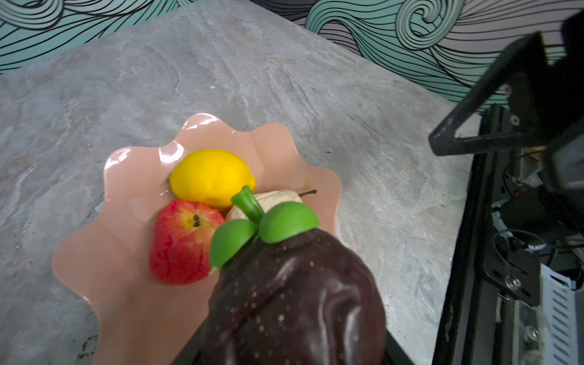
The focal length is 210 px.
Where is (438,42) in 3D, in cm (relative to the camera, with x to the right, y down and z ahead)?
(32.6, -29.1, 48.7)

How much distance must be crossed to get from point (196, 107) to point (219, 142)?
13.3cm

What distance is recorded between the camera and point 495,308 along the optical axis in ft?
0.84

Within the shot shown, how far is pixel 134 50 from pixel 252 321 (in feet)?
1.76

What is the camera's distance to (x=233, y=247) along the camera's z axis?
66 millimetres

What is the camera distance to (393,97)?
0.45 meters

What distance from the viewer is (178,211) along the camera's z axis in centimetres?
18.8

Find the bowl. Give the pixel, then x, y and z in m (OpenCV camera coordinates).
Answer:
(121, 263), at (-0.159, 0.070, 0.192)

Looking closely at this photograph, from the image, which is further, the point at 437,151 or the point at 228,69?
the point at 228,69

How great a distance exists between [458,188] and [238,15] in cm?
59.7

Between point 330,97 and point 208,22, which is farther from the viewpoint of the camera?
point 208,22

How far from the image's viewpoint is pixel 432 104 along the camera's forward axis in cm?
45.9

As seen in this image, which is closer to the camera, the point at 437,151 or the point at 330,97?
the point at 437,151

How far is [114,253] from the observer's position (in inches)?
7.51

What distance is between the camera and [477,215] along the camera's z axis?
32.5cm

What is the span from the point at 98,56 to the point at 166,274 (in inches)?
17.08

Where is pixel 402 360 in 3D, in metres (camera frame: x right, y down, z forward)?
(0.032, 0.049, 0.061)

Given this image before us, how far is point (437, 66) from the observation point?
1.685ft
